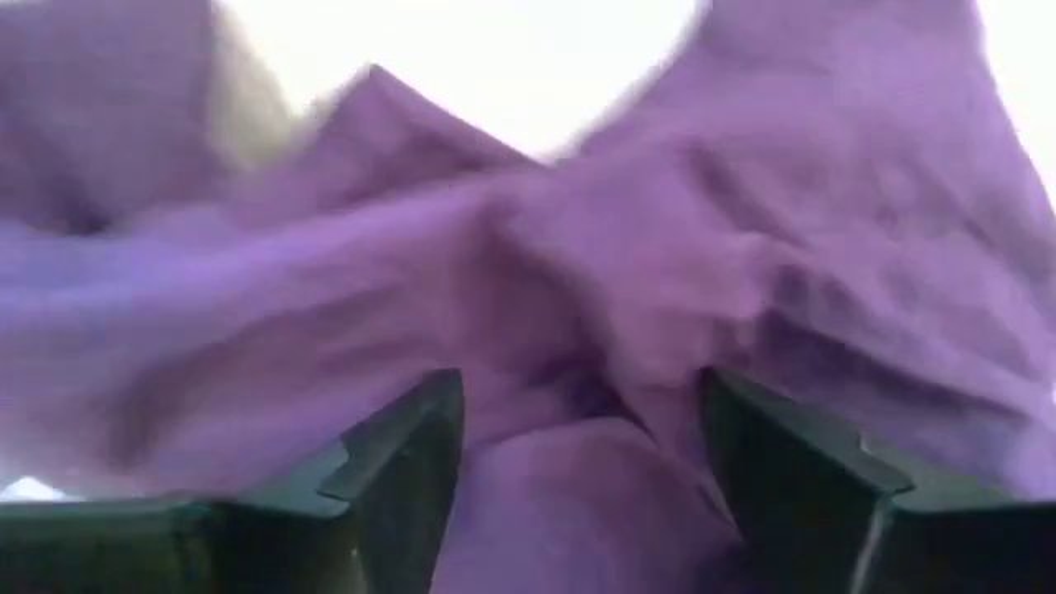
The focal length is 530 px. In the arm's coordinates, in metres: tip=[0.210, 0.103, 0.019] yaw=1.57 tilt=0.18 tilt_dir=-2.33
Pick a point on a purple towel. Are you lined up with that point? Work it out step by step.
Purple towel: pixel (660, 279)
Going straight down, the gripper lands at: (590, 372)
Error right in the picture ≈ 0.014 m
Error up in the picture ≈ 0.022 m
Picture right, in the arm's axes = (cos(yaw), sin(yaw)) = (cos(1.57), sin(1.57)) = (0.001, 1.000)
Picture up, in the arm's axes = (-sin(yaw), cos(yaw)) = (-1.000, 0.001)
Move = error right · picture right + error up · picture up = 0.014 · (0.001, 1.000) + 0.022 · (-1.000, 0.001) = (-0.022, 0.014) m
Goal = tip + move = (0.210, 0.103) + (-0.022, 0.014) = (0.188, 0.117) m
Distance to move = √((-0.022)² + 0.014²) = 0.026 m
Lined up (within 0.02 m)? 0.026 ≥ 0.02, so no
